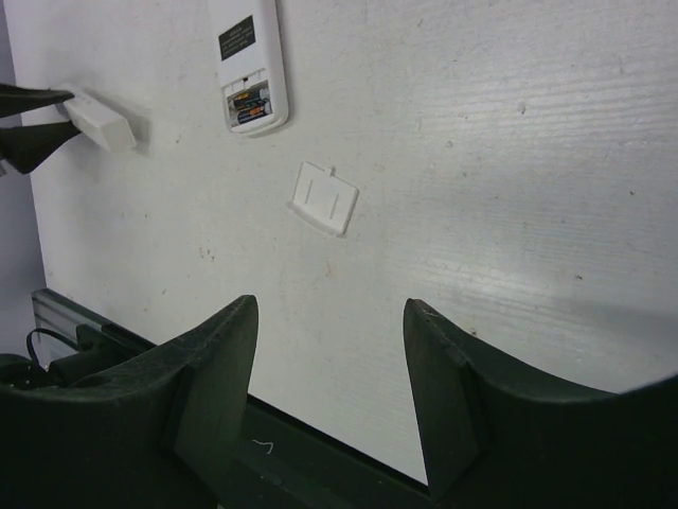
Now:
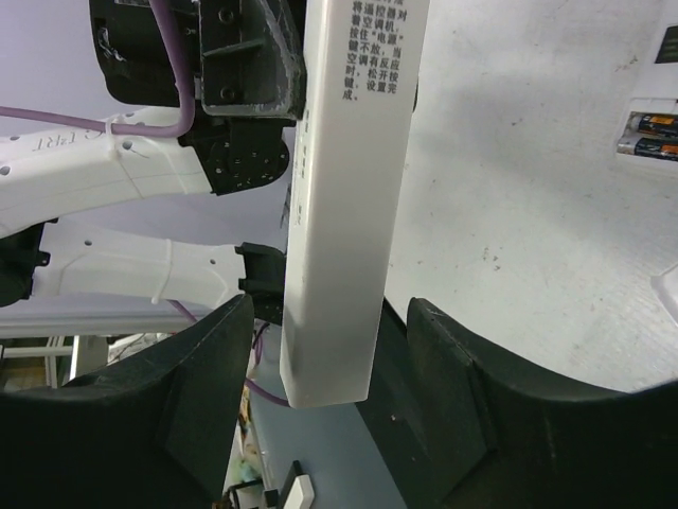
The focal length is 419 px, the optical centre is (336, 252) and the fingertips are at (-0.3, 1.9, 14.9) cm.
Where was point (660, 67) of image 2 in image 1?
[225, 62]
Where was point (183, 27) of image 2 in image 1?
out of view
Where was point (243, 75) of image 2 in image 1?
out of view
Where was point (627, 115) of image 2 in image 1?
[226, 101]
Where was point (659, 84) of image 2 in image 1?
[230, 73]
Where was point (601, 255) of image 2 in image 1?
[262, 206]
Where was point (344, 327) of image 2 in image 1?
out of view
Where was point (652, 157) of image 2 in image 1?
[248, 121]
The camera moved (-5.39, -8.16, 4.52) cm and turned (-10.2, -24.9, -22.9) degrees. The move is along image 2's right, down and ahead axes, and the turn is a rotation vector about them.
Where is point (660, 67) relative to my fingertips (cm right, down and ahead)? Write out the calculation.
In image 1: (225, 62)
Lens distortion: small
Without the rotation = (225, 62) rotated by (10.2, 24.9, 22.9) degrees = (515, -36)
Parallax in x = 515 - 660 = -145 px
Pixels from centre = 515 - 336 = 179 px
Depth = (focal length * move right - pixels from centre * move ahead) / parallax = (419 * (-5.39) - 179 * 4.52) / (-145) = (-2258.41 - 809.08) / (-145) = -3067.49 / (-145) = 21.2 cm
Right of the camera: about 16.6 cm
Down from the camera: about -9.5 cm
From the fingertips = (right, down, depth) - fingertips = (16.6, -9.5, 21.2) - (-0.3, 1.9, 14.9) = (16.9, -11.4, 6.3) cm
Between the fingers? no
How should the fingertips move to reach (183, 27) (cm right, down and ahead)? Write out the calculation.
In image 1: out of view, so can't triangulate
Estimated depth: about 23.2 cm
Right of the camera: about -8.6 cm
Down from the camera: about -12.7 cm
From the fingertips = (right, down, depth) - fingertips = (-8.6, -12.7, 23.2) - (-0.3, 1.9, 14.9) = (-8.3, -14.6, 8.3) cm
Between the fingers? no
